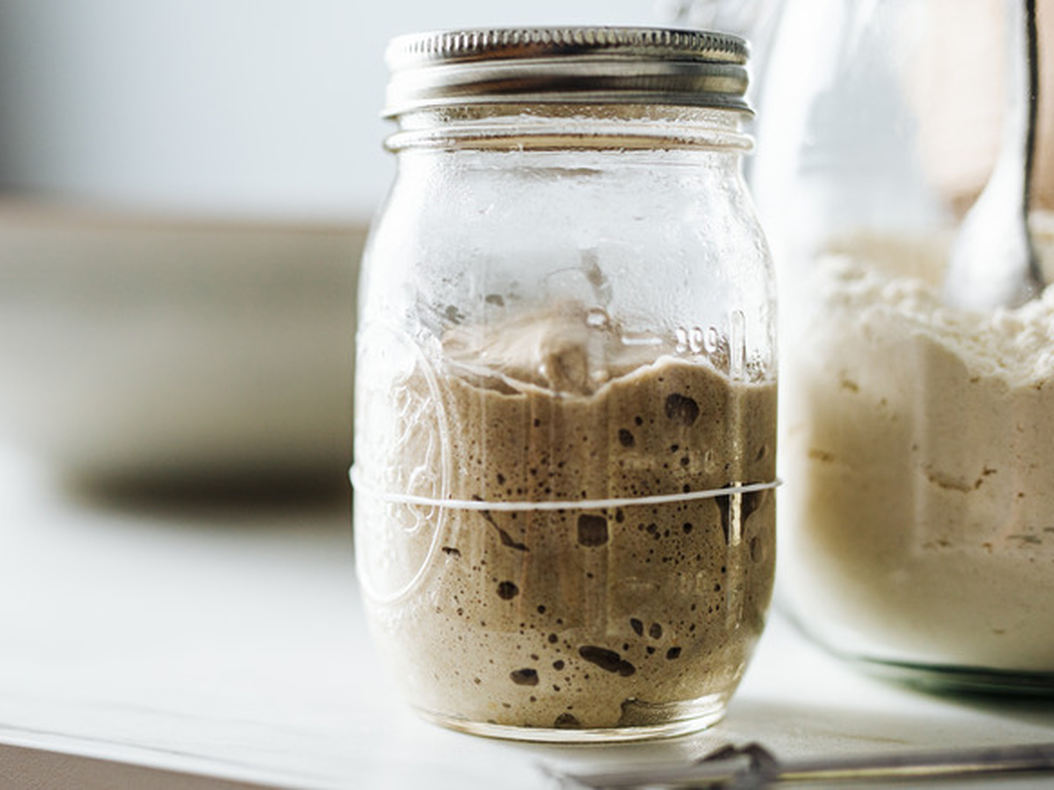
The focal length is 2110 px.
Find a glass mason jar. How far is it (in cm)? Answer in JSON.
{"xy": [569, 386], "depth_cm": 39.3}
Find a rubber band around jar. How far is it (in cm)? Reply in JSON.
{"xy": [554, 502], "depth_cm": 39.4}
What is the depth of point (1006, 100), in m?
0.428
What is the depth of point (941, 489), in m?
0.424
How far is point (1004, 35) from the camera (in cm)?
42.9
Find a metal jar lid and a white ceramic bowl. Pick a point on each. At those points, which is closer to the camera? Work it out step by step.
Metal jar lid: at (567, 67), depth: about 39.4 cm
White ceramic bowl: at (65, 323), depth: about 63.4 cm
Comparison: 39.4 < 63.4
Closer: metal jar lid
